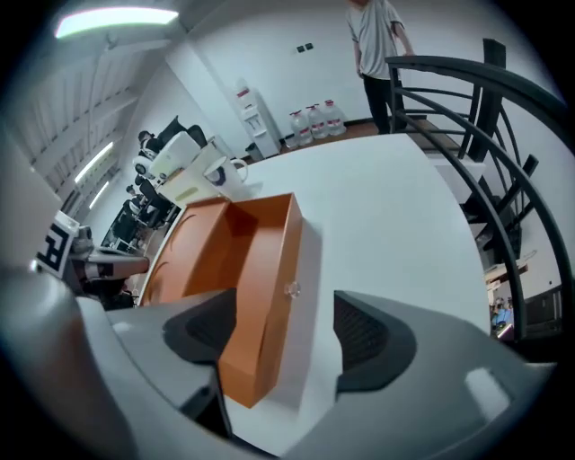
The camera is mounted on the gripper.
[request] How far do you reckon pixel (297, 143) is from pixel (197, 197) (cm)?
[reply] 220.5 centimetres
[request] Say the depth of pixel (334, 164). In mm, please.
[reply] 267 millimetres
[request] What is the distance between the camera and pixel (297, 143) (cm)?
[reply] 207.1 centimetres
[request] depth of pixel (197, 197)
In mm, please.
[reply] 367 millimetres
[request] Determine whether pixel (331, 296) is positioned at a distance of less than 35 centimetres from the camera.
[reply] yes
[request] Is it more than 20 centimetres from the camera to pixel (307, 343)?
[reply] no
